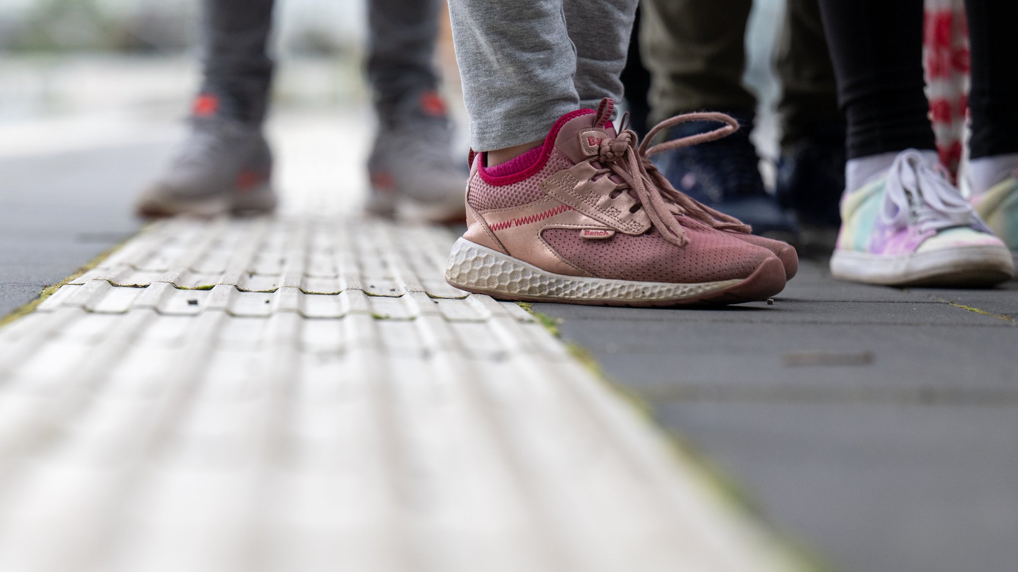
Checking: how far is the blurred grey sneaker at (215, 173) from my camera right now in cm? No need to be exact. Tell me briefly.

Looks like 152 cm.

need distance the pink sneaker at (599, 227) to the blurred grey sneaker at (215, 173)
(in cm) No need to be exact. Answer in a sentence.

It's about 73 cm.

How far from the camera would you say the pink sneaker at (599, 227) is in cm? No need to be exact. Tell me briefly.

91 cm from the camera.

